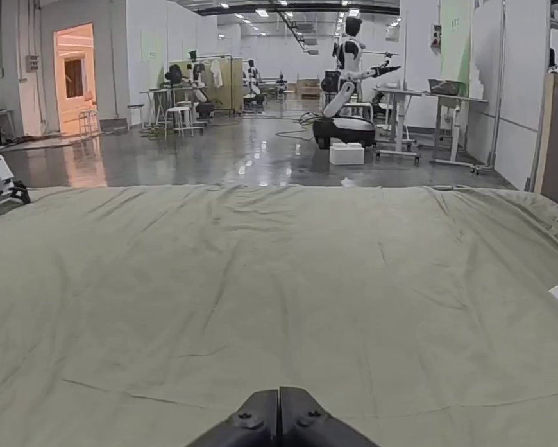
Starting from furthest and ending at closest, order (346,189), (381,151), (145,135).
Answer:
(145,135), (381,151), (346,189)

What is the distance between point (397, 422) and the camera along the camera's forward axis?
29.6 cm

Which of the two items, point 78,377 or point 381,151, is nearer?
point 78,377

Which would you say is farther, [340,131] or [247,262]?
[340,131]

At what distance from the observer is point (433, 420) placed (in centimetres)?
29.3

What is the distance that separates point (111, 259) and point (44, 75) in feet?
25.713

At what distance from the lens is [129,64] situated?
20.067 ft

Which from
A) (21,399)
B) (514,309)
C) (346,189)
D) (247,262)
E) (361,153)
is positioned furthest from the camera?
(361,153)

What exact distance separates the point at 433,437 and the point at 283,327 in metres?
0.222

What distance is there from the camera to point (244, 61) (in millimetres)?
6550

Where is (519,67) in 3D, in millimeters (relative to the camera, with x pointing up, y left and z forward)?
(1271, -1923, 2345)

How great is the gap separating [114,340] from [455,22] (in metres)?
4.299

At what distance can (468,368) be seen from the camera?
351mm

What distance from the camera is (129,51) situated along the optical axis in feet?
19.911

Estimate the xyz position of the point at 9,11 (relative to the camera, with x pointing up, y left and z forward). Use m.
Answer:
(4.270, 5.387, 5.175)

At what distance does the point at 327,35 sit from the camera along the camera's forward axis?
6458 millimetres

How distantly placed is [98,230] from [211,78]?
6.593 m

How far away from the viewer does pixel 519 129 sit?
2.444m

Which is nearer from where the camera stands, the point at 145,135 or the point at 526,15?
the point at 526,15

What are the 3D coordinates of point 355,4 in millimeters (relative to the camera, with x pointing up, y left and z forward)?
(4315, -1485, 6259)

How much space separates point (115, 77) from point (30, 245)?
6746mm

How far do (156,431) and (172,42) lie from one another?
7541 millimetres

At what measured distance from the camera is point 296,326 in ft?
1.444
